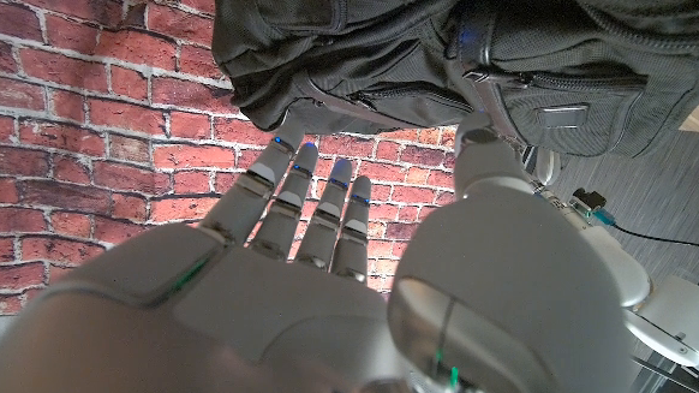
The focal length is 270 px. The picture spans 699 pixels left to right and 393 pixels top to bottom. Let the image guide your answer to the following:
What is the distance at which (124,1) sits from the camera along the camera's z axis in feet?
1.950

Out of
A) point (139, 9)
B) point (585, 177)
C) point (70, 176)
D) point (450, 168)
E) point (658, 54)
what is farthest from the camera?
point (585, 177)

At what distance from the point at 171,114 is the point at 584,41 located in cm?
74.0

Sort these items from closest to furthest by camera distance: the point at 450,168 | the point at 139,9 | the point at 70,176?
the point at 139,9, the point at 70,176, the point at 450,168

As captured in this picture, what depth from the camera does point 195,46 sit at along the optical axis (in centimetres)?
61.5

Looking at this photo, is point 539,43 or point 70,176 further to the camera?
point 70,176

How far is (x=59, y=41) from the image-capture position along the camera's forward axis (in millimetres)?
579

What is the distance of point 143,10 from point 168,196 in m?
0.390

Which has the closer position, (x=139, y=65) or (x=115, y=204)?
(x=139, y=65)

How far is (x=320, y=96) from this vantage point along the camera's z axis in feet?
0.876

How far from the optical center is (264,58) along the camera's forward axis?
25.1 cm

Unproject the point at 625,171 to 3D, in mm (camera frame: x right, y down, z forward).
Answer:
(1670, -140, 1648)

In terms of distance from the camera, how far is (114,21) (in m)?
0.599

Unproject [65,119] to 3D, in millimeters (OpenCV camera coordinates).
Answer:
(-668, -167, 617)

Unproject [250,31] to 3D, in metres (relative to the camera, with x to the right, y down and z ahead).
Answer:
(-0.086, -0.132, 0.231)

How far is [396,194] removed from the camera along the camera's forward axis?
3.224ft

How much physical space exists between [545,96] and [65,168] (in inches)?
37.19

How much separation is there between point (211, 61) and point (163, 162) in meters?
0.258

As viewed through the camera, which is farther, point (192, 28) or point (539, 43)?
point (192, 28)

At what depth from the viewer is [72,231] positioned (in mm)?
671

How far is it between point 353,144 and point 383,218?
11.37 inches

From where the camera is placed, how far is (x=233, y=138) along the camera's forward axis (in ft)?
2.349

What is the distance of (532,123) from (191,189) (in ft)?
2.474
